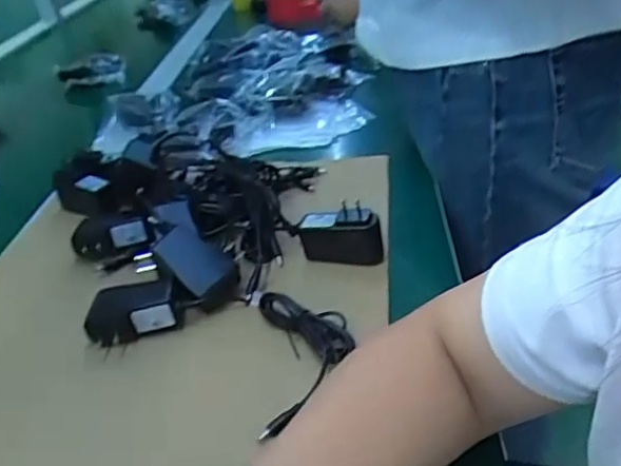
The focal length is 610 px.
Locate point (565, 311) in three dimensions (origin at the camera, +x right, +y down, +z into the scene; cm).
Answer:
(11.3, 3.5, 26.3)

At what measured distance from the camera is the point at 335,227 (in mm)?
535

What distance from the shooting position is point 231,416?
611 millimetres

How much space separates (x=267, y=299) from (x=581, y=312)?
11.15 inches

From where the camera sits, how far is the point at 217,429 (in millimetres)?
615

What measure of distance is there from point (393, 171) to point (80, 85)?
2.309 ft

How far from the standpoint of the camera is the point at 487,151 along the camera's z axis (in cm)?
58.6

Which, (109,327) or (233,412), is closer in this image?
(109,327)

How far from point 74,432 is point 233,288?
0.743 ft

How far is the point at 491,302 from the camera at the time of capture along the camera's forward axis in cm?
31.4

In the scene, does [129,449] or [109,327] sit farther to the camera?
[129,449]

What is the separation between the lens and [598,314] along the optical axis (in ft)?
0.80

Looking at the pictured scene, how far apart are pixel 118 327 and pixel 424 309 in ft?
0.81

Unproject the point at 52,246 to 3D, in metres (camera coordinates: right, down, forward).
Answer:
(-0.247, 0.013, 0.596)

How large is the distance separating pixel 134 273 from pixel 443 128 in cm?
32.4

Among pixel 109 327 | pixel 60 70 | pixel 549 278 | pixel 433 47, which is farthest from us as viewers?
pixel 60 70

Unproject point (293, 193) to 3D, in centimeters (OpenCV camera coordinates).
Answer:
(-1.8, -4.4, 67.3)

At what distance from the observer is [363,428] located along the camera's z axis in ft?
1.07

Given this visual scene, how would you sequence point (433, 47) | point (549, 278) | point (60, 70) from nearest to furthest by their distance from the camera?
point (549, 278) → point (433, 47) → point (60, 70)

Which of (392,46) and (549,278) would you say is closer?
(549,278)

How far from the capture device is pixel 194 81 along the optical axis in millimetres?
987

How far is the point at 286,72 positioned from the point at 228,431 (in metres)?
0.52

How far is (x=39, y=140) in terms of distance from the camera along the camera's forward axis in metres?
1.19
